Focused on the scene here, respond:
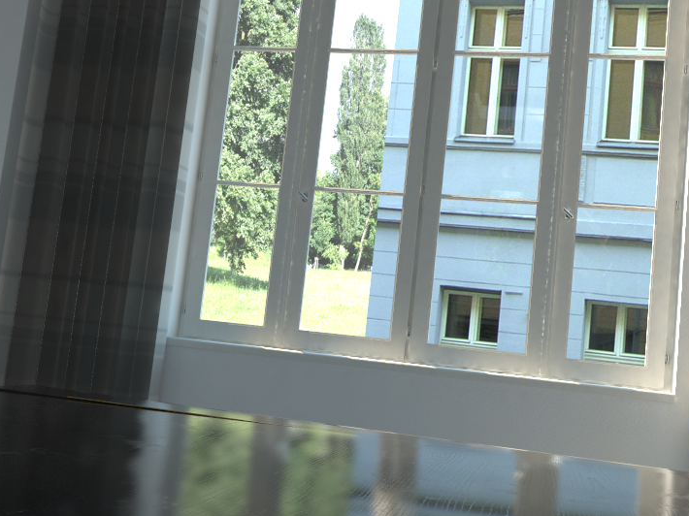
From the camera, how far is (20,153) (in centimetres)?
370

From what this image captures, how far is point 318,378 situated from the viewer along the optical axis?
340 cm

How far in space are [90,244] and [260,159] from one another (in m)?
0.79

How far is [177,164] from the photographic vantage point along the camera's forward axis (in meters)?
3.64

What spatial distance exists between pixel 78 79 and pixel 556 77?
2.06m

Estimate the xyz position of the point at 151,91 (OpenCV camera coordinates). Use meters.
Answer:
(-0.83, -0.71, 3.66)

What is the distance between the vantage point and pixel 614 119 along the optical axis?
338 centimetres

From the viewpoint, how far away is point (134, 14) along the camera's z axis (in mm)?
3753

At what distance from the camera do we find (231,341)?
3.63m

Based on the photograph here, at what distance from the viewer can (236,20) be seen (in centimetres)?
378

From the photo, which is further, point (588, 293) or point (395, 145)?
point (395, 145)

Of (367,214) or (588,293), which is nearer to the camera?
(588,293)

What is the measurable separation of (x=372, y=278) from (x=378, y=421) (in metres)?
0.57

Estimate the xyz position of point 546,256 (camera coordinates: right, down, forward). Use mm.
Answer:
(788, -6, 3366)

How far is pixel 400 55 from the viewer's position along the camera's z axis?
3.60 meters

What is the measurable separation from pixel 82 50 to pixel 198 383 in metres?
1.51

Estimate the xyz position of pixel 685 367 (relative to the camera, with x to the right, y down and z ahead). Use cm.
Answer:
(122, 39, 312)

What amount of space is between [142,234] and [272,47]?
995 millimetres

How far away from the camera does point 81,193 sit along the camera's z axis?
11.8 ft

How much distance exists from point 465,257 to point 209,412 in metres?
2.05
